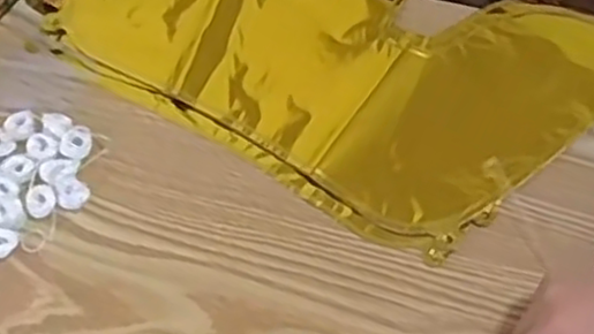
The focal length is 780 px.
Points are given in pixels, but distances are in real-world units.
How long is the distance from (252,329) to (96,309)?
95 mm

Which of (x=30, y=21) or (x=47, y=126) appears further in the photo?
(x=30, y=21)

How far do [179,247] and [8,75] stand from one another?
0.20 meters

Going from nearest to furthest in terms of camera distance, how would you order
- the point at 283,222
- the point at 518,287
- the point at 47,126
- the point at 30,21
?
the point at 518,287 < the point at 283,222 < the point at 47,126 < the point at 30,21

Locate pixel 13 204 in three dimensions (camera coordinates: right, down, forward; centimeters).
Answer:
(-17.4, 2.2, 52.9)

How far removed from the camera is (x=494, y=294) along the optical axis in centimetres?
45.2

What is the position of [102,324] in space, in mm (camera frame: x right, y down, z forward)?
(-109, 89, 486)

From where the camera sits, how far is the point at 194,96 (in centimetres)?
56.4

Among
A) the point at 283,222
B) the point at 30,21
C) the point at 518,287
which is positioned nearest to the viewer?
the point at 518,287

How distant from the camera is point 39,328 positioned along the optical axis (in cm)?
49.1

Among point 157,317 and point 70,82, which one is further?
point 70,82

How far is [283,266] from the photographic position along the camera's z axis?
0.49m

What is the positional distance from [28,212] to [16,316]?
67 mm

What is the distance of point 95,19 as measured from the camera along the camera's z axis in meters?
0.61

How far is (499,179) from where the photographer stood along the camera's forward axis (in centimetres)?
48.6

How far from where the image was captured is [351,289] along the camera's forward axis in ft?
1.54

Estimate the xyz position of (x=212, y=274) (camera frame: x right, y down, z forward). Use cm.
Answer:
(-4.8, 6.4, 49.1)

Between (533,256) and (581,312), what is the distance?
0.09 meters

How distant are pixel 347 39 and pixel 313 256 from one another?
177mm

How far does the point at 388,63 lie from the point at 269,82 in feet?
0.28

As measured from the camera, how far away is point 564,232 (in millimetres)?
465

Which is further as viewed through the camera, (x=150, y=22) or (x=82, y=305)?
(x=150, y=22)

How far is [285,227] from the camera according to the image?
1.645ft
